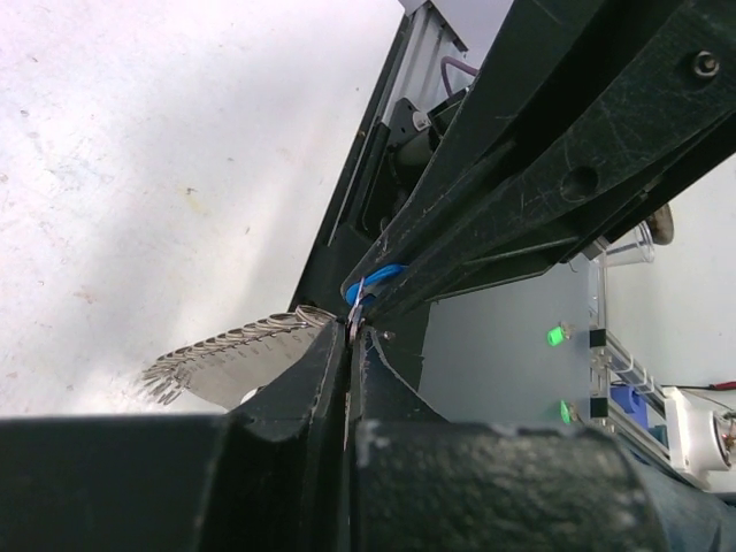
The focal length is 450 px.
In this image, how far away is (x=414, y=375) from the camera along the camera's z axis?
17.15 inches

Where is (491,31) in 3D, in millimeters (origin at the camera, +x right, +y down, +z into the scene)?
(181, -359, 644)

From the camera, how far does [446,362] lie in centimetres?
47.3

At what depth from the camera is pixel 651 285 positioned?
2.315m

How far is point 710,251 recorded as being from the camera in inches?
86.07

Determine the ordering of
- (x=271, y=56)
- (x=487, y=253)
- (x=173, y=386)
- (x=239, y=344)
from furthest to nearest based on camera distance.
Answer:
(x=271, y=56)
(x=173, y=386)
(x=239, y=344)
(x=487, y=253)

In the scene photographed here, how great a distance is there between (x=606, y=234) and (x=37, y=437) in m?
0.172

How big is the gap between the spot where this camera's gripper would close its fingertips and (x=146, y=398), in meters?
0.185

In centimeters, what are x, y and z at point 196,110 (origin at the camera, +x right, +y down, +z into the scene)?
(-12.9, -12.9, 34.1)

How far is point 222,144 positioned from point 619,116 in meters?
0.306

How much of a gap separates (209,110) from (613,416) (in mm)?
683

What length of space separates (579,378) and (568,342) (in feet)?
0.186

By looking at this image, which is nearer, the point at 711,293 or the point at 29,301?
the point at 29,301

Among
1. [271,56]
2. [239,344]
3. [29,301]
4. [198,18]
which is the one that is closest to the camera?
[239,344]

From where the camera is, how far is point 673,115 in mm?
99

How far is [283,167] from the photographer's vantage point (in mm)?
387

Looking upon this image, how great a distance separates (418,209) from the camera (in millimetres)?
140

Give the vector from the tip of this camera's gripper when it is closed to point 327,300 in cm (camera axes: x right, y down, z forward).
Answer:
(-2.8, 0.0, 23.9)

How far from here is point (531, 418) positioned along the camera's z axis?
0.561m

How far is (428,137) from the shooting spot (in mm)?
431

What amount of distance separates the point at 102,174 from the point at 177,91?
9.3 cm

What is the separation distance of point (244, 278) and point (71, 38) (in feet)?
0.629

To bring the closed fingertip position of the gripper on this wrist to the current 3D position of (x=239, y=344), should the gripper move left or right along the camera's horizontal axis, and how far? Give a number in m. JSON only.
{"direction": "left", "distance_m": 0.048}

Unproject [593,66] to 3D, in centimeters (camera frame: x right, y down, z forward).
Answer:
(5.9, -5.6, 11.5)

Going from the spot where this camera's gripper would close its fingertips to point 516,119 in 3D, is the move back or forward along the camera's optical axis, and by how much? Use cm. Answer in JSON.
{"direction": "back", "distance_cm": 2.7}

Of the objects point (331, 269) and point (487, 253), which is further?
point (331, 269)
